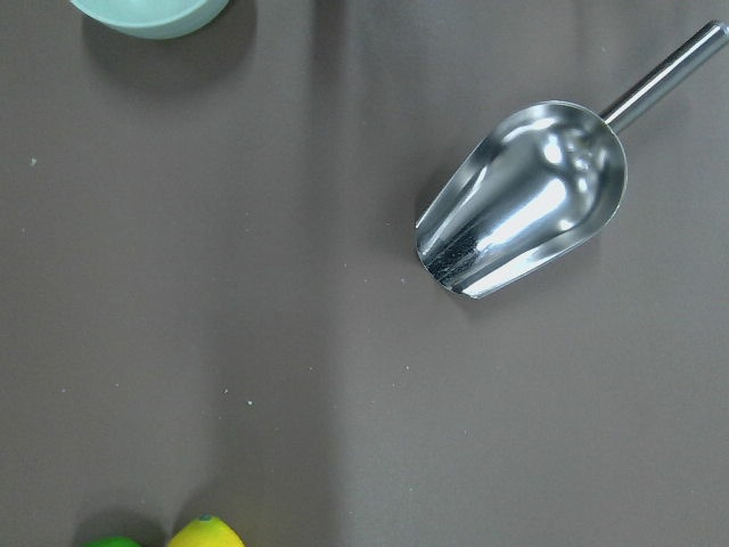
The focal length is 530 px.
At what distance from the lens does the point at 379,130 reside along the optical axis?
1.297ft

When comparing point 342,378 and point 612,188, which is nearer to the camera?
point 612,188

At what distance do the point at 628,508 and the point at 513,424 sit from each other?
0.331 feet

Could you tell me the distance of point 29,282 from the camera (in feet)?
1.309

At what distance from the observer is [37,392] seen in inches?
15.54

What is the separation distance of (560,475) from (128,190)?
15.08 inches

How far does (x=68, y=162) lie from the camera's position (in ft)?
1.319

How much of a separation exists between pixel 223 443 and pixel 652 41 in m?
0.436

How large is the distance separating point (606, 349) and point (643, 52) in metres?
0.222

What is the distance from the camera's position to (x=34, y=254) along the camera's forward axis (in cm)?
40.0

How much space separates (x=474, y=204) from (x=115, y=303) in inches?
10.82

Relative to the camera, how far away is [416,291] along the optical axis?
0.389 metres

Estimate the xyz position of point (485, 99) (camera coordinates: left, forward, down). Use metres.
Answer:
(-0.089, 0.394, -0.129)

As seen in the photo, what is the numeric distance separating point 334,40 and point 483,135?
134mm

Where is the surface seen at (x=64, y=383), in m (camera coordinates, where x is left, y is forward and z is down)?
(0.226, 0.394, 0.084)

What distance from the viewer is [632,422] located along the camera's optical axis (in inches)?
14.94

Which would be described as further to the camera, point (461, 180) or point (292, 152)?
point (292, 152)

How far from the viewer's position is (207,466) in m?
0.388

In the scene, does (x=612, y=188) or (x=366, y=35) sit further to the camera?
(x=366, y=35)

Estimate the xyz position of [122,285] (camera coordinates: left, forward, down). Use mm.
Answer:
(183, 396, 10)

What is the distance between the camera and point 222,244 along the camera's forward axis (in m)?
0.395
